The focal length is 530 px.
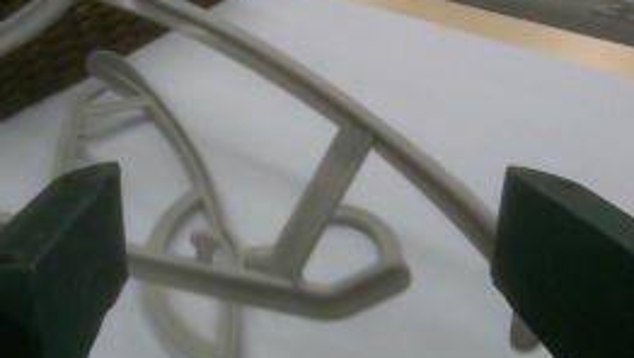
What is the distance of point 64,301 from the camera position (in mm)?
71

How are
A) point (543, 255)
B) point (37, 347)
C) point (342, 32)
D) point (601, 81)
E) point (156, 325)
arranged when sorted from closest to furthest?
1. point (37, 347)
2. point (543, 255)
3. point (156, 325)
4. point (601, 81)
5. point (342, 32)

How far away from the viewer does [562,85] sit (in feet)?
1.328

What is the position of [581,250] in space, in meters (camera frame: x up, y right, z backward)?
(-0.011, 0.040, -0.085)

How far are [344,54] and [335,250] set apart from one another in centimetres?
20.6

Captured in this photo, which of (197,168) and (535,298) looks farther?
(197,168)

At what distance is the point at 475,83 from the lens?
1.337 ft

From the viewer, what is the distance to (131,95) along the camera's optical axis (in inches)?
14.83

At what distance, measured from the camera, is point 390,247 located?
0.927ft

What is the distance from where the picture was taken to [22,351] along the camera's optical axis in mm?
65

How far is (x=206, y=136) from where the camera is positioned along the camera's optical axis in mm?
355

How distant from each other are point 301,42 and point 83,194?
1.280ft

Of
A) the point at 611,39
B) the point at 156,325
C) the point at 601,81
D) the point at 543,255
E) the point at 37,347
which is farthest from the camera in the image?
the point at 611,39

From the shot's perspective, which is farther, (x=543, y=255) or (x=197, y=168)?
(x=197, y=168)

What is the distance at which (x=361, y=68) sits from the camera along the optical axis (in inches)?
16.52

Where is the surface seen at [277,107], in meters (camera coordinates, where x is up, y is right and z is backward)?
(0.052, -0.030, -0.380)

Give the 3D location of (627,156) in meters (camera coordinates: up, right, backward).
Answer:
(0.015, 0.192, -0.349)

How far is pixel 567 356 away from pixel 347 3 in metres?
0.463

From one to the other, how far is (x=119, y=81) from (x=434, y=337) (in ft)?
0.888

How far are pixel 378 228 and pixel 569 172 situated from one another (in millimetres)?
132

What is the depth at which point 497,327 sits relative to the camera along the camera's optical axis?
0.257m

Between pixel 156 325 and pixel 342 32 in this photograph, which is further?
pixel 342 32

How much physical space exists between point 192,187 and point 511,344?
0.191 meters
